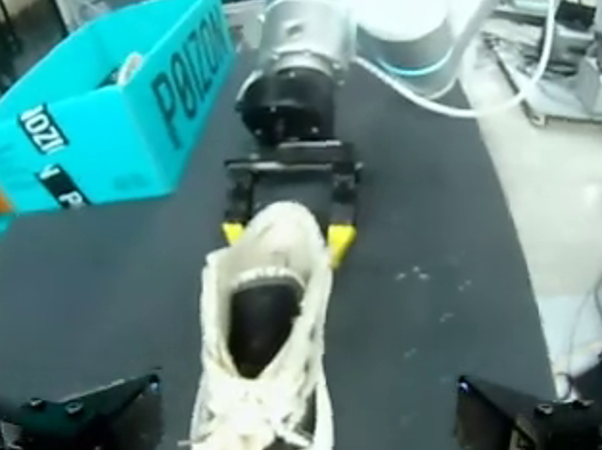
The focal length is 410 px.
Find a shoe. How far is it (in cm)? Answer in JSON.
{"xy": [263, 414], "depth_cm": 21.9}
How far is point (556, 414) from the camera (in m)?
0.07
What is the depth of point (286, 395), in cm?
22.4
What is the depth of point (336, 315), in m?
0.34
